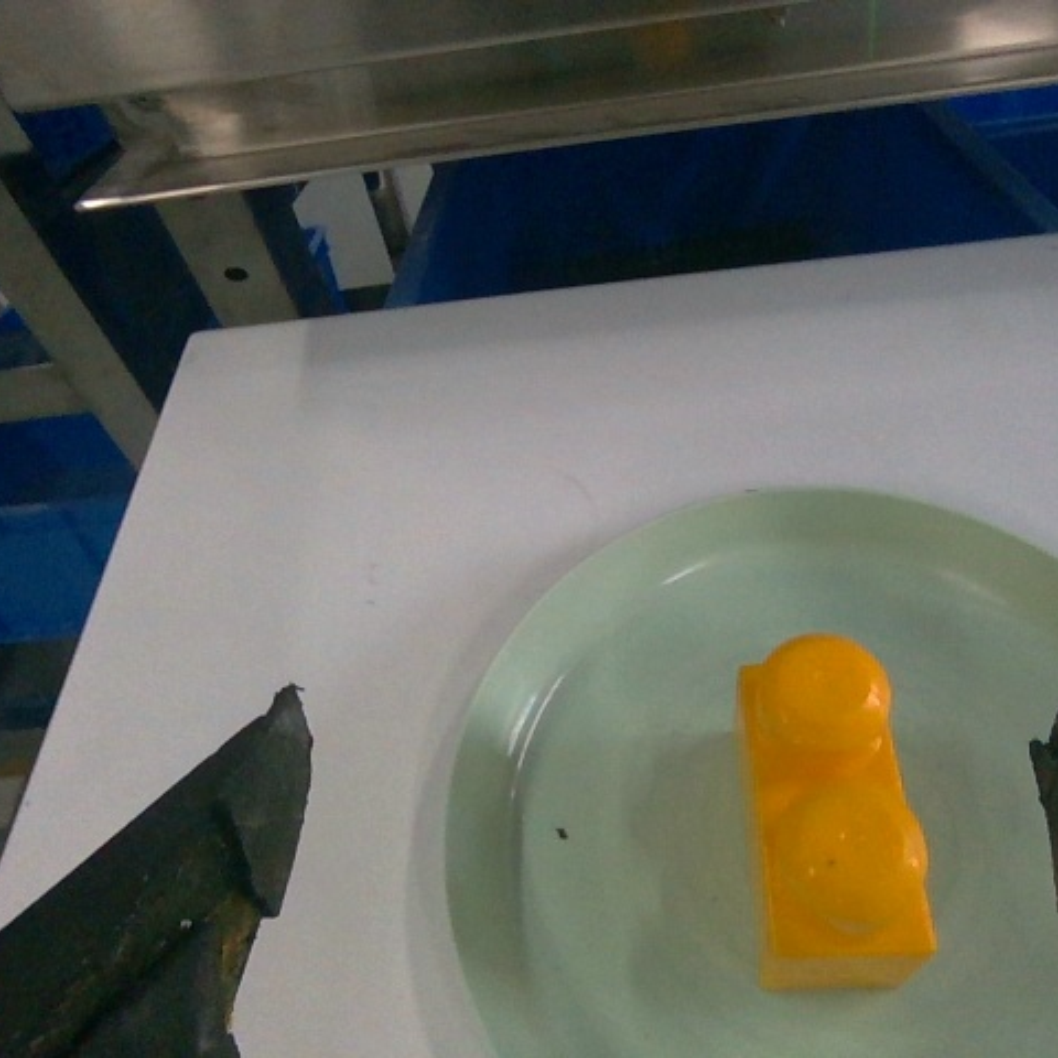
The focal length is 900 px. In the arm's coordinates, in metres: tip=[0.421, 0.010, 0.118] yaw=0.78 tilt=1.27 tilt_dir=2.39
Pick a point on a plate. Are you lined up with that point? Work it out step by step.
Plate: at (600, 898)
Going straight down, the gripper lands at: (708, 1029)
Error right in the image: about -0.021 m
Error up in the image: about 0.028 m
Image right, in the arm's axes = (cos(yaw), sin(yaw)) = (cos(0.78), sin(0.78)) = (0.711, 0.703)
Image up, in the arm's axes = (-sin(yaw), cos(yaw)) = (-0.703, 0.711)
Move = error right * image right + error up * image up = -0.021 * (0.711, 0.703) + 0.028 * (-0.703, 0.711) = (-0.035, 0.005) m
Goal = tip + move = (0.421, 0.010) + (-0.035, 0.005) = (0.386, 0.015) m
Length of the move = sqrt((-0.035)^2 + 0.005^2) = 0.035 m
Lined up (within 0.02 m)? 0.035 >= 0.02, so no
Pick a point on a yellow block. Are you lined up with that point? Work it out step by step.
Yellow block: at (840, 847)
Going straight down, the gripper lands at: (708, 1029)
Error right in the image: about 0.027 m
Error up in the image: about 0.015 m
Image right, in the arm's axes = (cos(yaw), sin(yaw)) = (cos(0.78), sin(0.78)) = (0.711, 0.703)
Image up, in the arm's axes = (-sin(yaw), cos(yaw)) = (-0.703, 0.711)
Move = error right * image right + error up * image up = 0.027 * (0.711, 0.703) + 0.015 * (-0.703, 0.711) = (0.009, 0.030) m
Goal = tip + move = (0.421, 0.010) + (0.009, 0.030) = (0.430, 0.040) m
Length of the move = sqrt(0.009^2 + 0.030^2) = 0.031 m
Lined up (within 0.02 m)? 0.031 >= 0.02, so no
